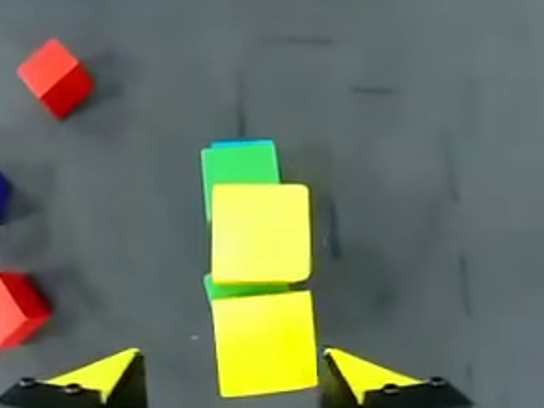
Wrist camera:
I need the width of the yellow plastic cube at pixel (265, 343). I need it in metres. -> 0.029 m
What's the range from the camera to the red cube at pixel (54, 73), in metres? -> 0.189 m
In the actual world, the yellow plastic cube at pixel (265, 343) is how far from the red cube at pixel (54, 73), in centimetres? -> 17.8 cm
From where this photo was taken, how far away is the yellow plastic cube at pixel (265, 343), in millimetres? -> 114 mm
